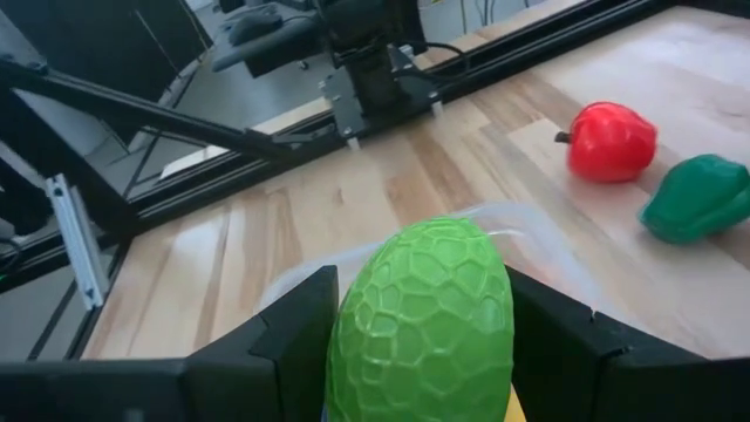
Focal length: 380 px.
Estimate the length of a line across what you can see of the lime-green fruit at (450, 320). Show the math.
True size ~ 3.7 cm
Endpoints: (338, 320), (512, 320)
Apparent size = 512 - 338 = 174 px
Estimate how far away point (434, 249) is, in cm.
8.1
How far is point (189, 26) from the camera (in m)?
4.49
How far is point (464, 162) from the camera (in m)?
0.37
